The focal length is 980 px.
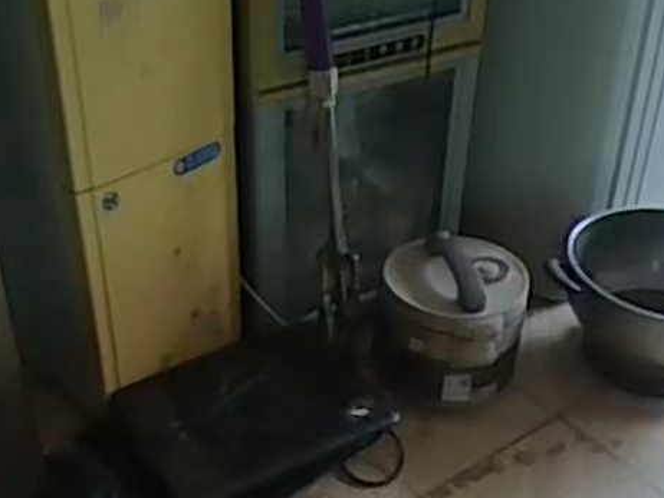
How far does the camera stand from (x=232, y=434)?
1.40 meters

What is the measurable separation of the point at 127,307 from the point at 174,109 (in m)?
0.30

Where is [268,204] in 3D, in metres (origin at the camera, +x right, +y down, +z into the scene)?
(-0.101, -0.070, 1.543)

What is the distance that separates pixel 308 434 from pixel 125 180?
48.1 centimetres

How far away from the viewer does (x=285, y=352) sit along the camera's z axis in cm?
156.8

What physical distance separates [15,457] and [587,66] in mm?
1096

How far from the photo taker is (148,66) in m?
1.29

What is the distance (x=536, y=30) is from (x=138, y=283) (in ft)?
2.54

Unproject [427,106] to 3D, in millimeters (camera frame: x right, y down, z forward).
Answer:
(158, -236, 1658)

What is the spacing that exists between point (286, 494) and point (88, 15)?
0.72 m

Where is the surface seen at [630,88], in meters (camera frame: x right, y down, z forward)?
(0.499, -0.269, 1.699)

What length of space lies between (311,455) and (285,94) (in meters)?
0.54

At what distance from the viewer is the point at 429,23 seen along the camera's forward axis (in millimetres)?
1544

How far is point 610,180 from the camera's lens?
177.8cm

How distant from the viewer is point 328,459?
57.23 inches

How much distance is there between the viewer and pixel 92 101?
122.6 cm

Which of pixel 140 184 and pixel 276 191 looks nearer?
pixel 140 184

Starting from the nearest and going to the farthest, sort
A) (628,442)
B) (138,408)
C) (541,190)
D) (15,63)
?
(15,63)
(138,408)
(628,442)
(541,190)

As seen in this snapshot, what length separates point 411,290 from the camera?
1.56 metres

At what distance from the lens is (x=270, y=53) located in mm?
1416

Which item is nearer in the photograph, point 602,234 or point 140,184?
point 140,184

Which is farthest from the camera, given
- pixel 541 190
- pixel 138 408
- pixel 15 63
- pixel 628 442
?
pixel 541 190

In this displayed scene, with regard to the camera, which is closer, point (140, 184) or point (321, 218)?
point (140, 184)
